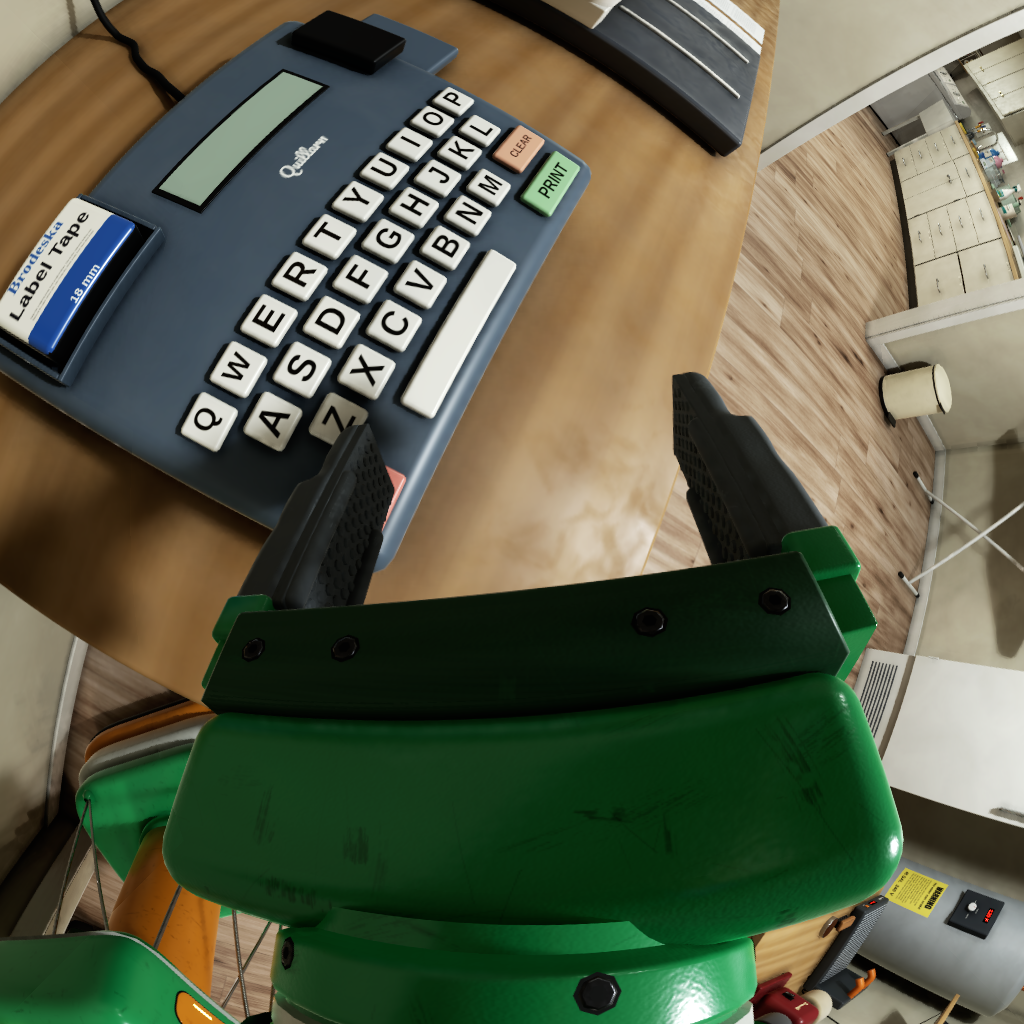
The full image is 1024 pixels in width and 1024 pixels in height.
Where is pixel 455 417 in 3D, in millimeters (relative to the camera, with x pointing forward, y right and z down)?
(209, -25, -41)

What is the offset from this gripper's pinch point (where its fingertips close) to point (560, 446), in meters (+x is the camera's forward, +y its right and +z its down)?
(0.129, 0.025, -0.014)

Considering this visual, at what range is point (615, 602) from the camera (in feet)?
0.211

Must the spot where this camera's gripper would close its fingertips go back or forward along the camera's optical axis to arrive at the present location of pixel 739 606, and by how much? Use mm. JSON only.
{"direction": "back", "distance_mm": 92}

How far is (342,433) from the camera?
14.6cm

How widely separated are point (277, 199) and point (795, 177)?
9.425 feet

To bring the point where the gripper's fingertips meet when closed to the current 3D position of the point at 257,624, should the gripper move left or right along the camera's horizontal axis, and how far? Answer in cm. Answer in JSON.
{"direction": "left", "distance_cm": 4.7}

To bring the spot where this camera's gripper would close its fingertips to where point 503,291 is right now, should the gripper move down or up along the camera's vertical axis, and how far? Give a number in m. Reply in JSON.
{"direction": "up", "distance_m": 0.080}

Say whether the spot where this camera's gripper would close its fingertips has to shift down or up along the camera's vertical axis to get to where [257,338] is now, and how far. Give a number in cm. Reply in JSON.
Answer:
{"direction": "up", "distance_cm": 4.6}

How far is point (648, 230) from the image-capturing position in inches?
12.40

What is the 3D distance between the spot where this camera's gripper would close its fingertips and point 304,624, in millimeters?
98

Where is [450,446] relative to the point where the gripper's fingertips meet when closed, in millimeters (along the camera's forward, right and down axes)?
(104, -36, -10)

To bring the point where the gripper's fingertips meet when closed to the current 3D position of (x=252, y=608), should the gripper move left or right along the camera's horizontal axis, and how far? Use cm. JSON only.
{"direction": "left", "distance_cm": 5.7}

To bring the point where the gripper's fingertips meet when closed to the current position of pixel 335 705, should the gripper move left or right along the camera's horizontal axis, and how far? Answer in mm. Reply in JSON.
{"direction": "left", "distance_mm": 27}

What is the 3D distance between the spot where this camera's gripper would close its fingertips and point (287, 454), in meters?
0.096

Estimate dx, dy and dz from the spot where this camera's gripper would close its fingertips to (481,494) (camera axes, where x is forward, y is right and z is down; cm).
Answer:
(11.0, -2.0, 1.5)

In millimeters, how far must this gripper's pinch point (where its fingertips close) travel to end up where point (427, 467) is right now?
64

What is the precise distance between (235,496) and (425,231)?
5.76 inches

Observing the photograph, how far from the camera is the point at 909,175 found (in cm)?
242.3

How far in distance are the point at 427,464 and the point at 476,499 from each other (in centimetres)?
6.2
